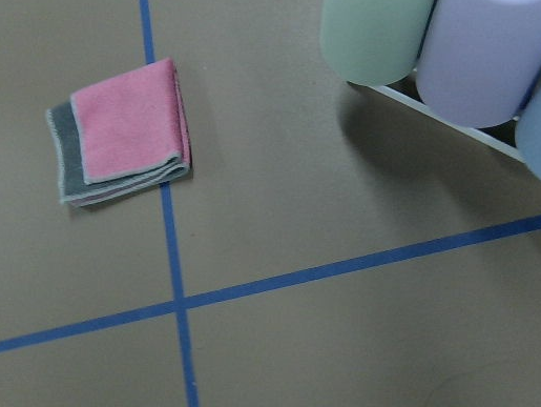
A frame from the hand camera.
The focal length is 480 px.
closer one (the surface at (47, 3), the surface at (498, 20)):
the surface at (498, 20)
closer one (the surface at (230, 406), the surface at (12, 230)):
the surface at (230, 406)
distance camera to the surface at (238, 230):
41.5 cm
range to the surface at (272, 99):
43.7 cm
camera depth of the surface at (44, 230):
47.3 cm
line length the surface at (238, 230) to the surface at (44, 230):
20.0 cm
